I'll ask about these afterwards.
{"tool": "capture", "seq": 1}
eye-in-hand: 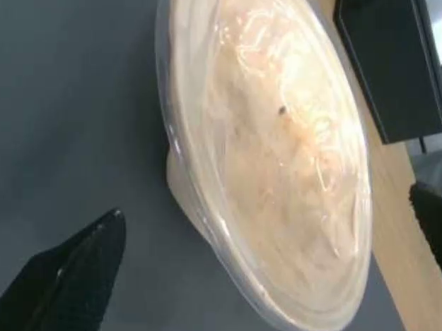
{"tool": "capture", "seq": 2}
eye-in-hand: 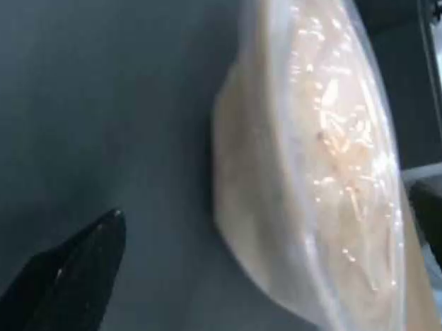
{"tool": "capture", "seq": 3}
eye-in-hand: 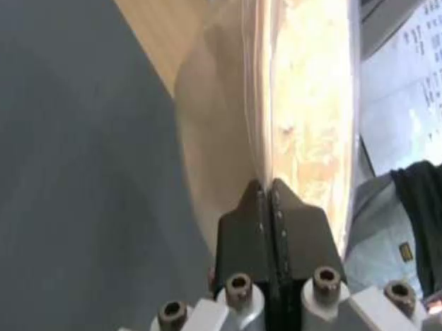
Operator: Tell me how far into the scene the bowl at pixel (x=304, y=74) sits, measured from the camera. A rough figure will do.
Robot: 189 millimetres
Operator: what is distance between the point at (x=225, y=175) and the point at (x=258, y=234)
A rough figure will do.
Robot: 53 millimetres
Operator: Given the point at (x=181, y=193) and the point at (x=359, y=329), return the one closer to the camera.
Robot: The point at (x=359, y=329)
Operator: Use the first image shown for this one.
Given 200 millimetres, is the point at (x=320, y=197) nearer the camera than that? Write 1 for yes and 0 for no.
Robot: 0
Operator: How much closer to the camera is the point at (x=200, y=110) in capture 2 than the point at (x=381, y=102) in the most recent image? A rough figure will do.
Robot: 2391 millimetres
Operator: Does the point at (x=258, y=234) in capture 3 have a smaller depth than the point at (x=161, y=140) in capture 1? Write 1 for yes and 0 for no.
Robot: 1
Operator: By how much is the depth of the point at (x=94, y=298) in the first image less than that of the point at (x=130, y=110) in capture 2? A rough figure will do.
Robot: 39 millimetres
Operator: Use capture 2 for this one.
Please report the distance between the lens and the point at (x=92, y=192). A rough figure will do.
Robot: 119 millimetres
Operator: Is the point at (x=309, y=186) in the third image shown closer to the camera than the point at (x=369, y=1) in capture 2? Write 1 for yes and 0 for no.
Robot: 1
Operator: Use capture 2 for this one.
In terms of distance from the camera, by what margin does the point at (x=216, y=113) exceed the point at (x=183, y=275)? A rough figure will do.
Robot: 22 millimetres
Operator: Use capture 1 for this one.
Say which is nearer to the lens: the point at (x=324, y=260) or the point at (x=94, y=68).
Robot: The point at (x=94, y=68)
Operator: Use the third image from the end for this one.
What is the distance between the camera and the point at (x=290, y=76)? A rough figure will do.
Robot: 214 millimetres
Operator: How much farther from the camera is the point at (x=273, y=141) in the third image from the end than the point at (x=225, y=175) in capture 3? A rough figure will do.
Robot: 46 millimetres
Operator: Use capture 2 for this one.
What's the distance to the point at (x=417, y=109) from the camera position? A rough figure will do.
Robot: 421 millimetres
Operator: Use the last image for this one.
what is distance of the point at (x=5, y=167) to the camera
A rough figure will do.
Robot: 161 millimetres
